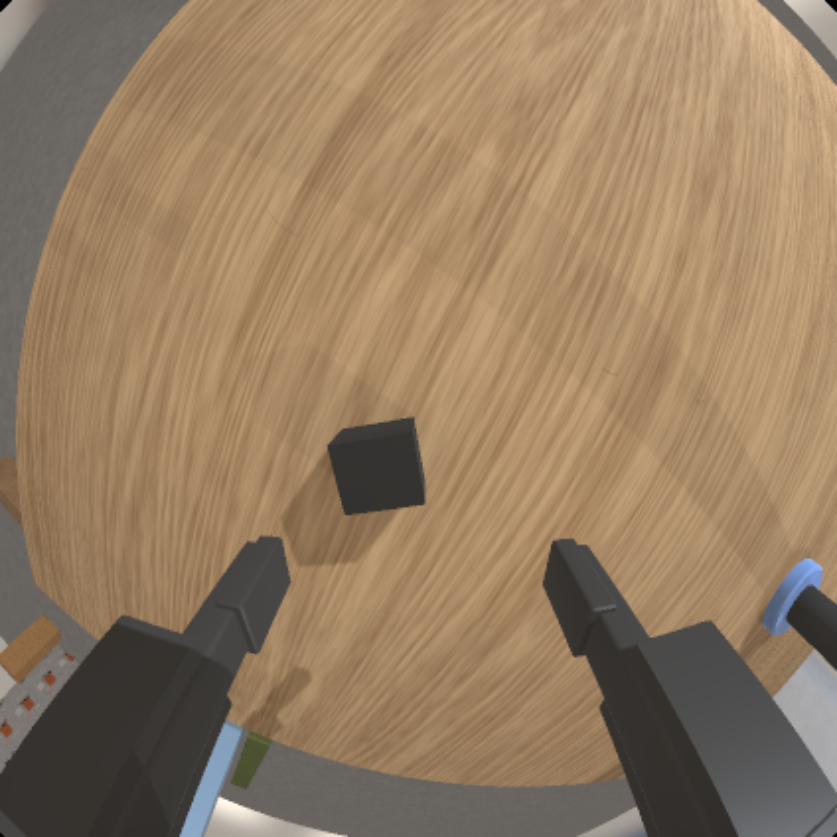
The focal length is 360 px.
**The block: nearer than 31 millimetres to the end effector's fingertips?**
no

**Please give the horizontal and the vertical move that line up the jaws with pixel x=591, y=739.**
right 180 millimetres and down 325 millimetres

**Pixel x=76, y=466, left or right of the fingertips, and how much?**
left 253 millimetres

**Which way and how far, horizontally and vertically, to line the fingers up with pixel x=304, y=332?**
left 54 millimetres and up 56 millimetres

**would 100 millimetres of forward travel leave the gripper short of pixel x=591, y=739**
no

**Distance of pixel x=304, y=332 from the lens?**
166 millimetres

**What's the remaining forward stroke to pixel x=76, y=466?**
94 millimetres

